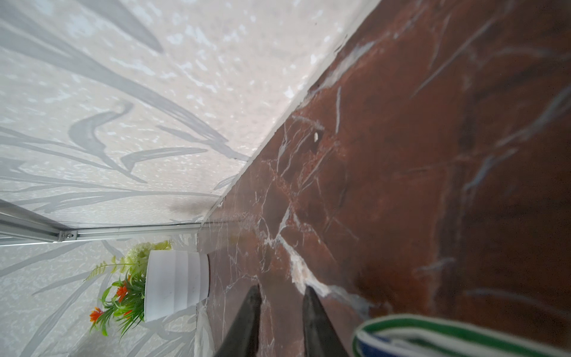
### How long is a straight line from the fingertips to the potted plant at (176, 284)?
The potted plant at (176, 284) sits 388 millimetres from the gripper's fingertips.

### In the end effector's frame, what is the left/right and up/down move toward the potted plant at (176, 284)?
The sideways and vertical offset from the gripper's axis to the potted plant at (176, 284) is 204 millimetres to the left and 260 millimetres down.

